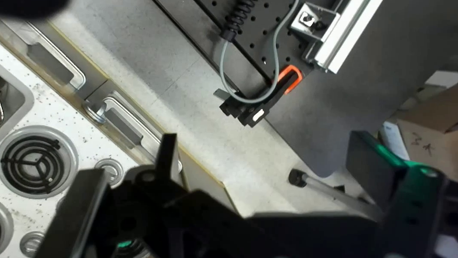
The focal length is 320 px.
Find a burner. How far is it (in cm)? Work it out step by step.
Position in the image: (36, 164)
Opposite edges: (36, 126), (36, 198)
Span in the image = 198 − 126 = 72 px
Actual span ≈ 13.1 cm
Distance = focal length × actual span / span in the image = 320 × 13.1 / 72 = 58.2 cm
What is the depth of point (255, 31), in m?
0.43
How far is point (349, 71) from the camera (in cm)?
48.3
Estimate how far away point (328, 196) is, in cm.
133.4
